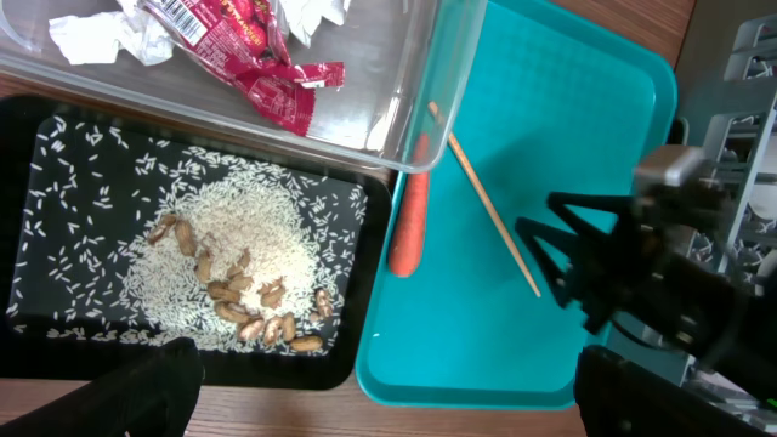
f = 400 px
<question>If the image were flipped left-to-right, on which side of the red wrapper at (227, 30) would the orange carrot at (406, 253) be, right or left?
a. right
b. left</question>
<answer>b. left</answer>
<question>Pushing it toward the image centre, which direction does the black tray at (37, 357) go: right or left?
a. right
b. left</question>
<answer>a. right</answer>
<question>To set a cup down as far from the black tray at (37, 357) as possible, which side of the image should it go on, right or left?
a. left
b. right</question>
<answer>b. right</answer>
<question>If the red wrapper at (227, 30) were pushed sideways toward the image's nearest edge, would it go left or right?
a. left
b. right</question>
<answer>a. left</answer>
